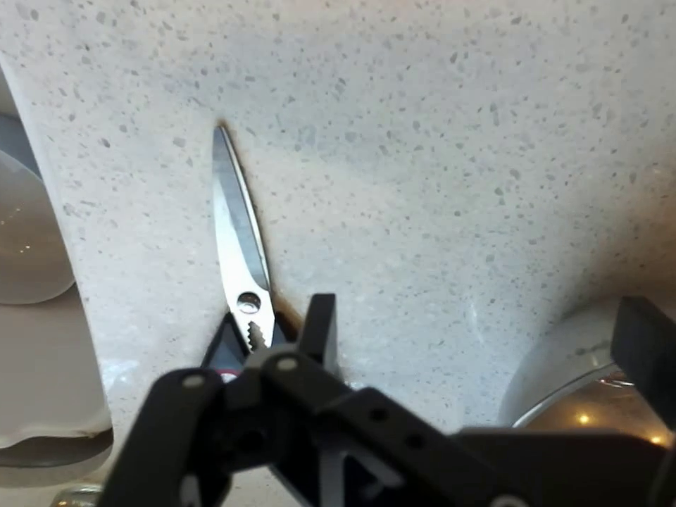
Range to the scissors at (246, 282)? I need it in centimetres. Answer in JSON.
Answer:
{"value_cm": 27.1}
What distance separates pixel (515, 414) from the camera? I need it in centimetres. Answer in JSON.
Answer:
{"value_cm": 22.6}
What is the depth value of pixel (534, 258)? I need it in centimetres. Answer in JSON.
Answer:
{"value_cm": 25.8}
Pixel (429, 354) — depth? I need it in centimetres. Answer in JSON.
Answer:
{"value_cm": 30.6}
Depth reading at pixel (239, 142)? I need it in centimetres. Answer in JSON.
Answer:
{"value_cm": 23.0}
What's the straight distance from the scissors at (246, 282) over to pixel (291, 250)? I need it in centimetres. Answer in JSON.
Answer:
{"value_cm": 3.0}
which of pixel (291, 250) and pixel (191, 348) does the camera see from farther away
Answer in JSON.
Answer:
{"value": "pixel (191, 348)"}
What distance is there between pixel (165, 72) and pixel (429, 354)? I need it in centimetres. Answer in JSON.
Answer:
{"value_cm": 20.4}
